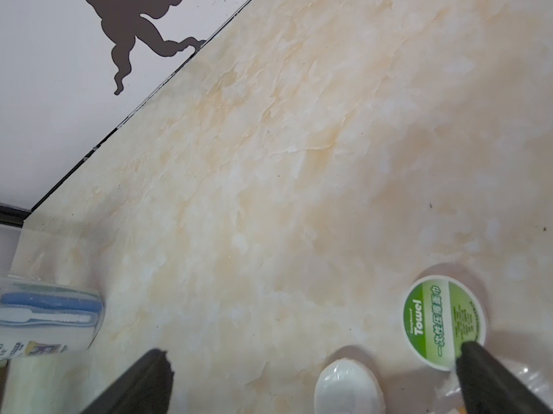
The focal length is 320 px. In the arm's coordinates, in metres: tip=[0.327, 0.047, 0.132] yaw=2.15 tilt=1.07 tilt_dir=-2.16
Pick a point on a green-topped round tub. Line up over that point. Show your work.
Green-topped round tub: pixel (443, 322)
Going straight down, the gripper lands at: (443, 364)
Error right in the picture ≈ 0.005 m
Error up in the picture ≈ 0.020 m
Picture right, in the arm's axes = (cos(yaw), sin(yaw)) = (cos(2.15), sin(2.15)) = (-0.547, 0.837)
Picture up, in the arm's axes = (-sin(yaw), cos(yaw)) = (-0.837, -0.547)
Move = error right · picture right + error up · picture up = 0.005 · (-0.547, 0.837) + 0.020 · (-0.837, -0.547) = (-0.019, -0.007) m
Goal = tip + move = (0.327, 0.047) + (-0.019, -0.007) = (0.308, 0.040) m
Distance to move = √((-0.019)² + (-0.007)²) = 0.02025 m
Lined up before the move (within 0.02 m)? 0.02025 ≥ 0.02, so no
